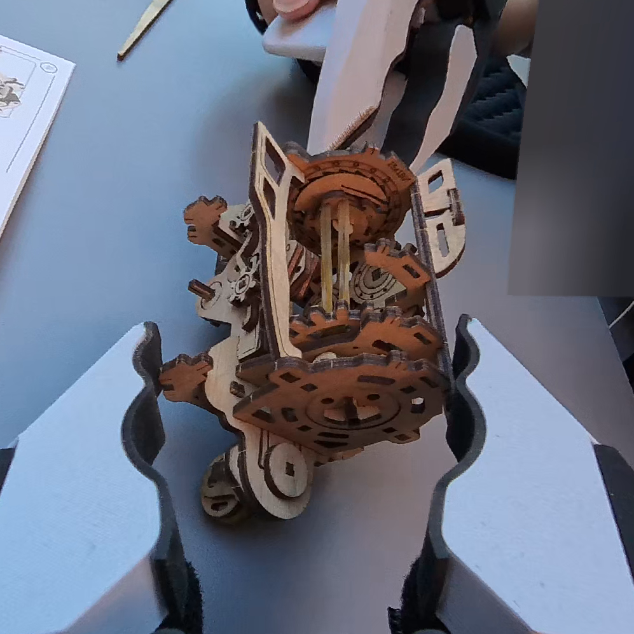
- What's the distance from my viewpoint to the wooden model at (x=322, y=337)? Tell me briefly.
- The wooden model at (x=322, y=337) is at a depth of 125mm.
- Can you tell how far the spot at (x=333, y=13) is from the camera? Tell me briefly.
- The camera depth at the spot at (x=333, y=13) is 191mm.
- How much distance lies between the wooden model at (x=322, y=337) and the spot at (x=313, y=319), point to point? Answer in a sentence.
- The vector from the wooden model at (x=322, y=337) to the spot at (x=313, y=319) has a length of 6mm.
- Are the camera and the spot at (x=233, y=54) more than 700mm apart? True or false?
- False
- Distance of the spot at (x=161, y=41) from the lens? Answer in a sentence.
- The estimated depth of the spot at (x=161, y=41) from the camera is 271mm.
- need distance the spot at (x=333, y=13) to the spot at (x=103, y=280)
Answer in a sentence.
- From the spot at (x=333, y=13) to the spot at (x=103, y=280) it is 123mm.
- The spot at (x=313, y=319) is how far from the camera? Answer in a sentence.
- The distance between the camera and the spot at (x=313, y=319) comes out to 123mm.
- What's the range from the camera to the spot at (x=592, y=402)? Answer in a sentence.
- The spot at (x=592, y=402) has a depth from the camera of 256mm.
